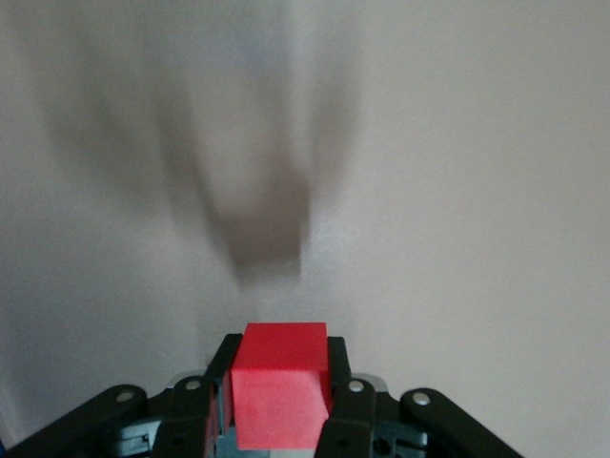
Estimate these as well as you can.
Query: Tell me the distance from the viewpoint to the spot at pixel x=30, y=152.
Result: 6.5 inches
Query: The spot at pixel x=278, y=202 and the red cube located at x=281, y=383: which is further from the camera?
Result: the spot at pixel x=278, y=202
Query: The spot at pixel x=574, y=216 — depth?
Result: 8.2 inches
